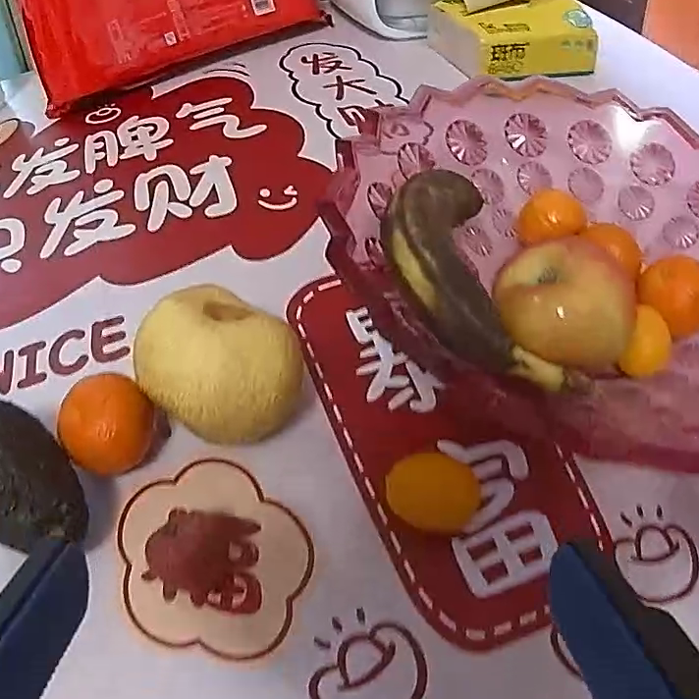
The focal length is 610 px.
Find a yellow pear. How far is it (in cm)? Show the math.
Pixel: (215, 364)
Opposite edges: (142, 321), (295, 410)
Span in pixels = √((295 - 142)² + (410 - 321)²) = 177 px
Physical span ≈ 7.2 cm
Depth = focal length · physical span / span in pixels = 610 · 7.2 / 177 = 24.8 cm
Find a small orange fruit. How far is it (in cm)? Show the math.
Pixel: (433, 491)
Opposite edges: (389, 471), (474, 513)
Span in pixels = √((474 - 389)² + (513 - 471)²) = 95 px
Physical span ≈ 3.7 cm
Depth = focal length · physical span / span in pixels = 610 · 3.7 / 95 = 23.8 cm
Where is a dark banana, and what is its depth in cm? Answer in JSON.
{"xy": [433, 266], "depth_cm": 23.3}
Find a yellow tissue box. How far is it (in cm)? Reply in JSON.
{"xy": [514, 31], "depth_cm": 43.3}
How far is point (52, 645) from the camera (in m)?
0.093
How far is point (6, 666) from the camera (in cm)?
7.6
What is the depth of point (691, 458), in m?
0.171
